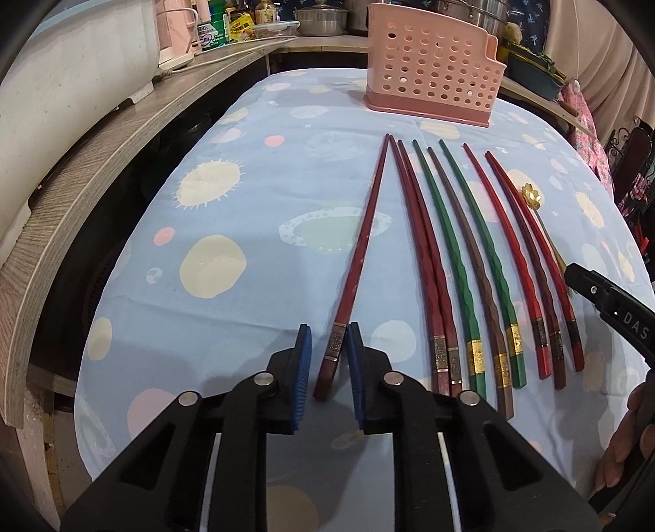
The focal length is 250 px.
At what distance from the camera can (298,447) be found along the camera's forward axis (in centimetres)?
9.6

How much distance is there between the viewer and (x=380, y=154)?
212 millimetres

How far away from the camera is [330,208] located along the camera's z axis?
6.88 inches

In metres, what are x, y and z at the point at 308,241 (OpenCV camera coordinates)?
(-0.013, -0.015, 0.160)

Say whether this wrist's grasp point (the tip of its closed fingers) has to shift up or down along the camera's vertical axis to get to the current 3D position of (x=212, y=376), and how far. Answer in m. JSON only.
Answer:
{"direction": "down", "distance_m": 0.025}

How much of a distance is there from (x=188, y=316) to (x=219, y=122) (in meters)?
0.263

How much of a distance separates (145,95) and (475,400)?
1.473 feet

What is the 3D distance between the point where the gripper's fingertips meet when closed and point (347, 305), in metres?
0.017

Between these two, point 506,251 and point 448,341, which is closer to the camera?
point 448,341

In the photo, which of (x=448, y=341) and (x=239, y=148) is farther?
(x=239, y=148)

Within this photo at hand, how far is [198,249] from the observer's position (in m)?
0.158

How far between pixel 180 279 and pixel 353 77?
436 mm

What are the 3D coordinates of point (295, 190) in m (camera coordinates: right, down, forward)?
(-0.025, -0.058, 0.186)

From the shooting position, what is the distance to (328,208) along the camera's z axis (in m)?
0.175

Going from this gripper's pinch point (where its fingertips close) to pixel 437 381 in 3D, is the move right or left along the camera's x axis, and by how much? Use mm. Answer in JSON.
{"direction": "right", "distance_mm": 56}

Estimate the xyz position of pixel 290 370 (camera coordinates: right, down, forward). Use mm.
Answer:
(-14, 37, 83)

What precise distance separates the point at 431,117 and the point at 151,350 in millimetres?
371

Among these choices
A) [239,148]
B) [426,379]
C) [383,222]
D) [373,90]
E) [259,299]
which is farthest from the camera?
[373,90]

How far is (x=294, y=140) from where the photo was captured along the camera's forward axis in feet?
0.741

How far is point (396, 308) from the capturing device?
13.5 centimetres

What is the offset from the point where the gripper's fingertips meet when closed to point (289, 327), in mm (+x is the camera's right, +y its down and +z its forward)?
(-21, -1, -1)

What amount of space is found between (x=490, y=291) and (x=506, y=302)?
0.014 meters

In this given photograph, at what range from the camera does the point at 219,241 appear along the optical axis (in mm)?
161

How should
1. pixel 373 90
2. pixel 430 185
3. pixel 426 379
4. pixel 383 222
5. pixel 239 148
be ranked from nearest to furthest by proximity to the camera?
pixel 426 379
pixel 383 222
pixel 430 185
pixel 239 148
pixel 373 90

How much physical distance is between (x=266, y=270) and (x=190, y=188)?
12.2cm

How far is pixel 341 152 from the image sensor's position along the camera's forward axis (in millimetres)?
213

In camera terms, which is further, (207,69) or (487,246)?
(207,69)
